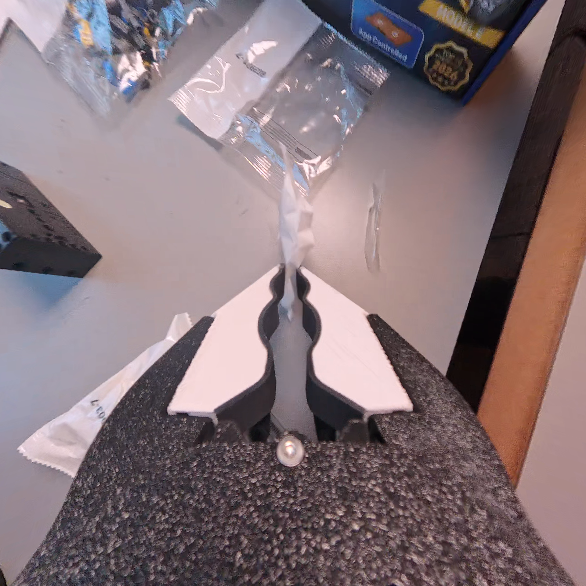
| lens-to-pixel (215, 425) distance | 6.1cm. |
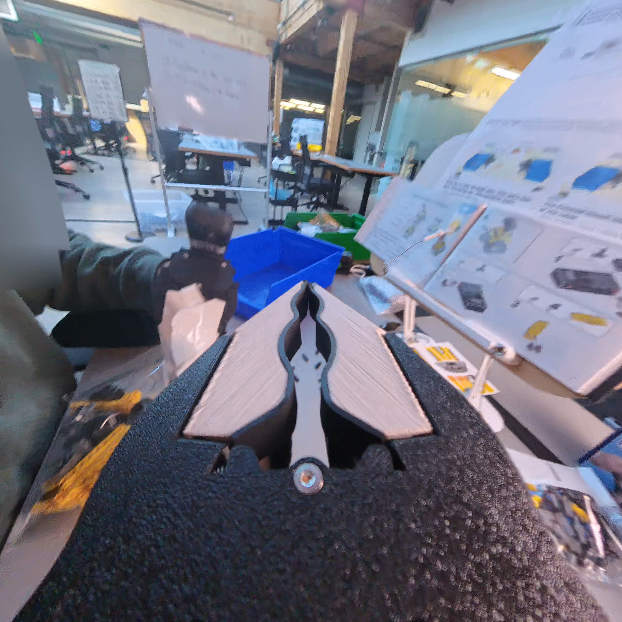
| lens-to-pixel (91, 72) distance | 177.0cm. |
